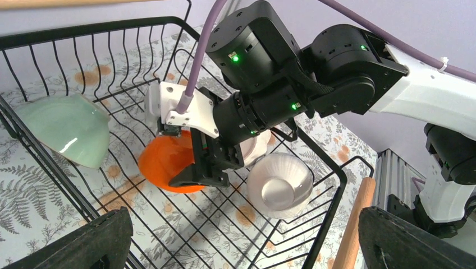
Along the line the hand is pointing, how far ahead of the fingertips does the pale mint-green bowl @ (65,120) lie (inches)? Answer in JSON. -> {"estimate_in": 7.7}
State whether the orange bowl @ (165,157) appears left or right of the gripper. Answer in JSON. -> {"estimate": "left"}
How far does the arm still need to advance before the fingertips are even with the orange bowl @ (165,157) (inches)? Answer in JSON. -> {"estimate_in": 8.7}
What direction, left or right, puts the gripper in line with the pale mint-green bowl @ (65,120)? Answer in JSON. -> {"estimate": "left"}
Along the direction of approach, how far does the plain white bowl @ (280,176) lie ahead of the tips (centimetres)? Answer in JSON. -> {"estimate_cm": 25.5}
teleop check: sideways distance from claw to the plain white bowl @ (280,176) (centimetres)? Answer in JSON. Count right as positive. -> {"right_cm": 6.1}
